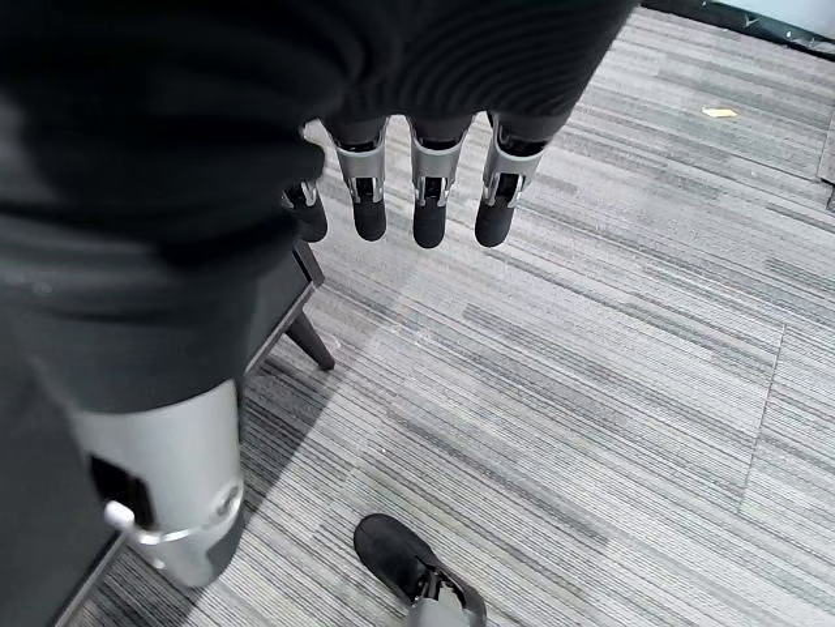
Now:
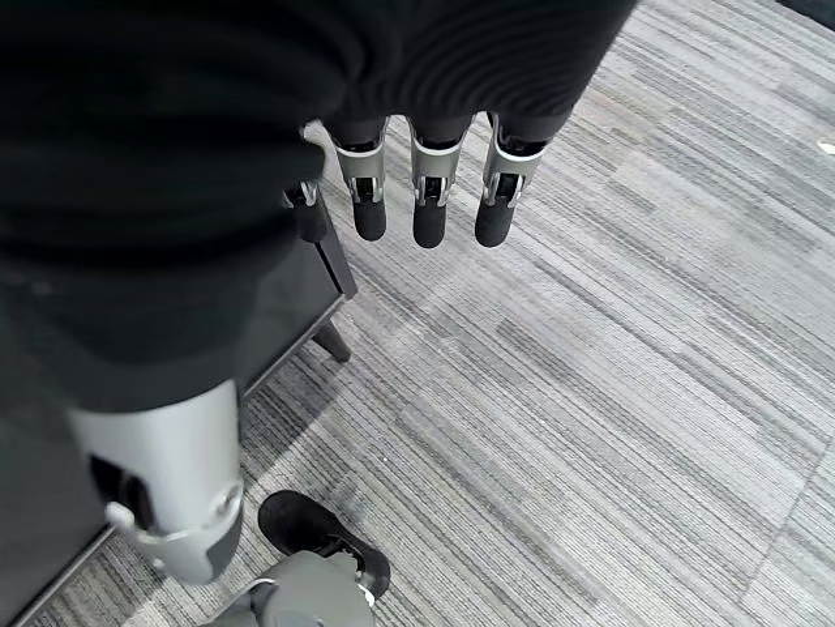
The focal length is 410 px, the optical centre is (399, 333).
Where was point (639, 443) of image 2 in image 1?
[611, 387]
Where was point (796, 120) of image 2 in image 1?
[680, 96]
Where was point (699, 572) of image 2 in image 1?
[694, 493]
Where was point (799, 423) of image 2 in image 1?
[747, 342]
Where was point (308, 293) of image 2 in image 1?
[282, 283]
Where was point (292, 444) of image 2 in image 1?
[294, 455]
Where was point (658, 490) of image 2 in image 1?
[637, 425]
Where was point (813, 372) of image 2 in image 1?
[748, 296]
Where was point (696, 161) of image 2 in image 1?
[603, 144]
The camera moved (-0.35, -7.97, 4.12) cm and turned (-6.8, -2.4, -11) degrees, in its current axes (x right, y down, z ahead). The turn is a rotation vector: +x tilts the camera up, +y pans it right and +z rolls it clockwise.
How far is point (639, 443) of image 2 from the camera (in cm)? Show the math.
Match in image 1: (611, 387)
Lens distortion: small
Corrected for the turn = (611, 387) rotated by (6.8, 2.4, 11) degrees = (620, 380)
Shift in y = 380 - 443 = -63 px
Pixels from centre = 380 - 333 = 47 px
Depth = (focal length · move down - pixels from centre · move ahead) / shift = (410 · (-7.97) - 47 · 4.12) / (-63) = (-3267.7 - 193.64) / (-63) = -3461.34 / (-63) = 54.9 cm
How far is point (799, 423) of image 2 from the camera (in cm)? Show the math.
Match in image 1: (747, 342)
Lens distortion: small
Corrected for the turn = (747, 342) rotated by (6.8, 2.4, 11) degrees = (772, 363)
Shift in y = 363 - 423 = -60 px
Pixels from centre = 363 - 333 = 30 px
Depth = (focal length · move down - pixels from centre · move ahead) / shift = (410 · (-7.97) - 30 · 4.12) / (-60) = (-3267.7 - 123.6) / (-60) = -3391.3 / (-60) = 56.5 cm
